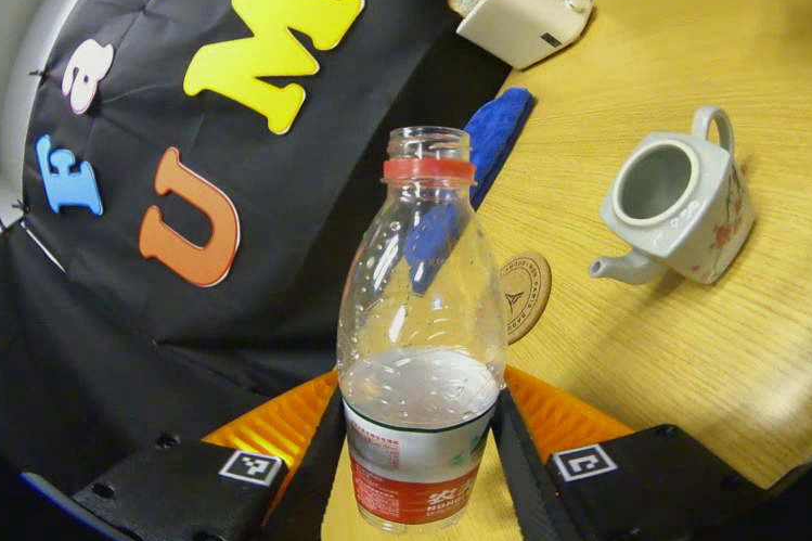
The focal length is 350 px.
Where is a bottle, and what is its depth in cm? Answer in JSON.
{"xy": [422, 342], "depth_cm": 9.3}
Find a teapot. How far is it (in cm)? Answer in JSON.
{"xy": [682, 206], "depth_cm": 9.8}
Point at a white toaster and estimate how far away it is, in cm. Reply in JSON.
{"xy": [526, 12], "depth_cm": 36.7}
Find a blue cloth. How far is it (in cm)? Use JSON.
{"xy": [495, 136], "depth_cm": 47.2}
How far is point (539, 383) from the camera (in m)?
0.116
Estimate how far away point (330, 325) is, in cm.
71.7
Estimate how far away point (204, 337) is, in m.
0.674
